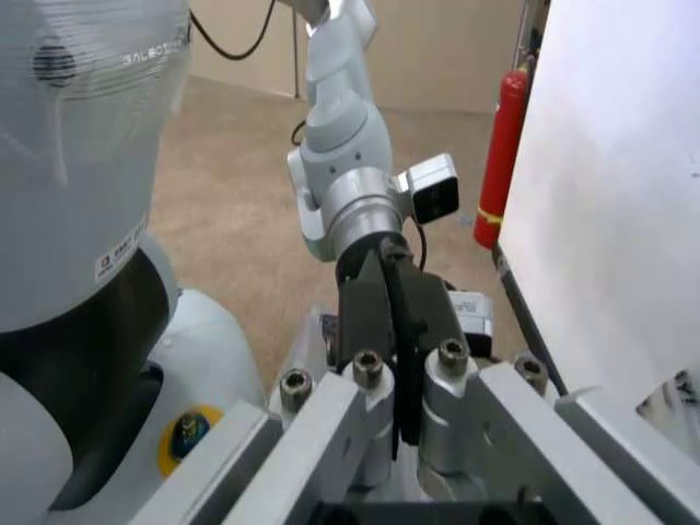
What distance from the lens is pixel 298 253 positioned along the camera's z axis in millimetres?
1176

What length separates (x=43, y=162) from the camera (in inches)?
8.54

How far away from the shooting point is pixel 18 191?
0.218 m

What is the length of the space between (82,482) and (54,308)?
0.194 metres

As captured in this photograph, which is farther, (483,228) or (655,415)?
(483,228)

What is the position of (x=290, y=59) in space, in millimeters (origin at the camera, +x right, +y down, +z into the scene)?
(-384, -1021, 2338)

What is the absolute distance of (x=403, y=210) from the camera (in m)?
0.322

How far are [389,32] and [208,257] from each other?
160.2 cm

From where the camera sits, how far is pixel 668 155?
53.1 centimetres

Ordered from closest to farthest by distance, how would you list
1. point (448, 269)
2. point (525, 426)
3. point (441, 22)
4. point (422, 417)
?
point (525, 426) < point (422, 417) < point (448, 269) < point (441, 22)

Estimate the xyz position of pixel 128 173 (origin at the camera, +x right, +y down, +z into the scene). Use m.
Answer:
(-0.181, -0.057, 0.290)

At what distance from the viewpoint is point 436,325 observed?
0.325 feet

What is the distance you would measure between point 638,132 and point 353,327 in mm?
709

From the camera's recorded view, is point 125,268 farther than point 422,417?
Yes

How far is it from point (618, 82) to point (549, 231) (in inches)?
11.03

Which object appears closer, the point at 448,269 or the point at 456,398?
the point at 456,398

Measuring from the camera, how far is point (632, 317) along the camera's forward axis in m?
0.589

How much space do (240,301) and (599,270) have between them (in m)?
0.862

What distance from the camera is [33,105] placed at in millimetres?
197

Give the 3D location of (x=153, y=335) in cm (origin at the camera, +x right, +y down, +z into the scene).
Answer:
(-24.8, 6.6, 44.8)

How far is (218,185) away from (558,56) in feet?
4.082

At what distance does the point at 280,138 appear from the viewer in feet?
6.181

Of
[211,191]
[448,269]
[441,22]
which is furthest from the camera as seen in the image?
[441,22]
